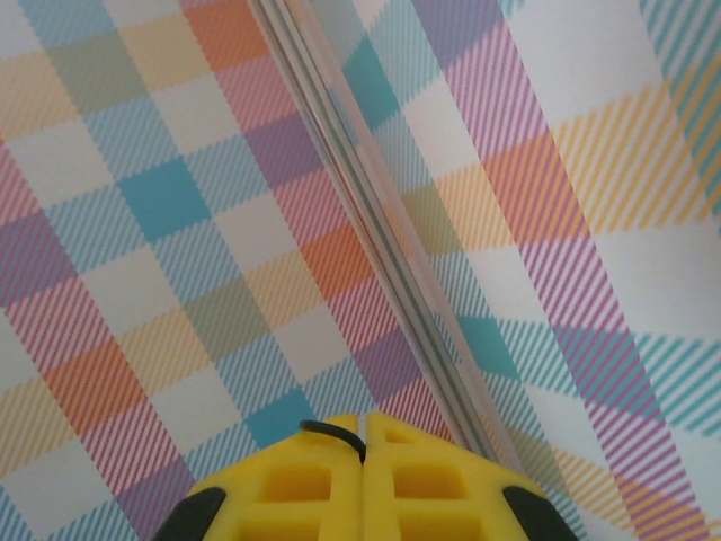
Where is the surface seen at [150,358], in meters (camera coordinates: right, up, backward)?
(-0.259, -0.110, -0.557)

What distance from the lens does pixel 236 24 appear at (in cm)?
60.8

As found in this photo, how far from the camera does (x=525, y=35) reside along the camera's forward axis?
314 millimetres

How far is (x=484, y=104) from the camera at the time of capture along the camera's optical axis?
1.243 ft

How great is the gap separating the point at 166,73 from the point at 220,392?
1.395ft

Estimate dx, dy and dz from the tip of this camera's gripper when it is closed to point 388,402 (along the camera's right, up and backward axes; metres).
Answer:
(0.048, -0.161, -0.570)

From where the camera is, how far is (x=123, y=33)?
1.839 feet

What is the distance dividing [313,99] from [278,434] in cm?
46.6

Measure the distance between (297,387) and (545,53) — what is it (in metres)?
0.490

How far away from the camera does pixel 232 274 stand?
1.949ft

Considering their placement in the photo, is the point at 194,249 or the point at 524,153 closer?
the point at 524,153

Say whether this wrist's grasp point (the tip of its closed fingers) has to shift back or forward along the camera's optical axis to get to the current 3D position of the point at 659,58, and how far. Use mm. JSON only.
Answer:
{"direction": "forward", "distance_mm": 155}

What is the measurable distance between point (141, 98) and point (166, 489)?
0.500 metres

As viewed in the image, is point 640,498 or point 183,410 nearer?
point 640,498

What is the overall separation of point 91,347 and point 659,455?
613 millimetres

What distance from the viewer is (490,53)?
34.8 cm

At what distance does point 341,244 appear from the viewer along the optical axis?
64.6 cm

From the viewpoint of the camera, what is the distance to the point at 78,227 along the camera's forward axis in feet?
1.760

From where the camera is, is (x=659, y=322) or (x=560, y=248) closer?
(x=659, y=322)

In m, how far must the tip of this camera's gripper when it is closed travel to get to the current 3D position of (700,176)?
0.275

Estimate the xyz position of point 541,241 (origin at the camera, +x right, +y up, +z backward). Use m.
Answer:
(0.166, 0.027, -0.395)

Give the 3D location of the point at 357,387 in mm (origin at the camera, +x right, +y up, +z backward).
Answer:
(4, -168, -647)

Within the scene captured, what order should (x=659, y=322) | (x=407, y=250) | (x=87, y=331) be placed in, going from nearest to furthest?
(x=659, y=322) < (x=87, y=331) < (x=407, y=250)

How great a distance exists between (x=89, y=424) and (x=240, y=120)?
1.419 feet

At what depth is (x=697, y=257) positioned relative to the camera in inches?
11.02

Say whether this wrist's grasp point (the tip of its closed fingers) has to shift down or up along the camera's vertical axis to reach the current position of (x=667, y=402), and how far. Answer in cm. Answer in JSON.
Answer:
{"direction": "down", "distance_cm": 7.0}

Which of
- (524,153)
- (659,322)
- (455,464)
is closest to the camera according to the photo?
(455,464)
